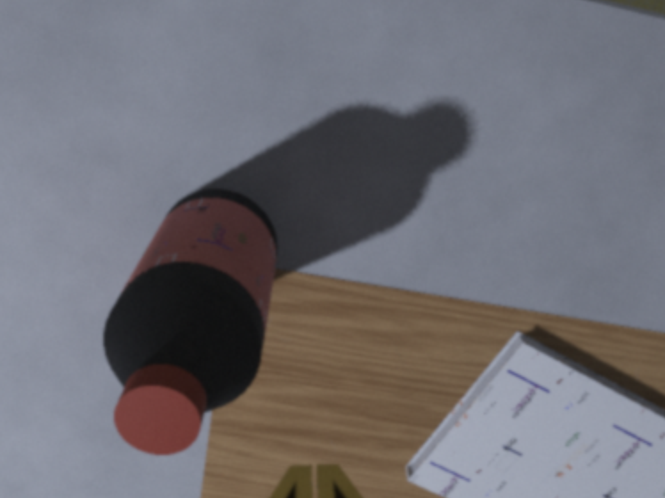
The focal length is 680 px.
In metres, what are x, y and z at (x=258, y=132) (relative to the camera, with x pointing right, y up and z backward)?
(-0.038, 0.058, -0.346)

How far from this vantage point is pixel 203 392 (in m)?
0.238

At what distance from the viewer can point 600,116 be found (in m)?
0.345

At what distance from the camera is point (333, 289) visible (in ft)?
1.250

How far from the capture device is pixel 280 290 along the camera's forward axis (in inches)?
15.01

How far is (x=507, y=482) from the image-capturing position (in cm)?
42.2

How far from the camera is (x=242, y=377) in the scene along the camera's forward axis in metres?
0.266

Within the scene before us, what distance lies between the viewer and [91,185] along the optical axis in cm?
35.6

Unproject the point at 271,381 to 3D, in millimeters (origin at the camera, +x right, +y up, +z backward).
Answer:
(-38, -81, -406)

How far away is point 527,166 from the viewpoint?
1.164 feet

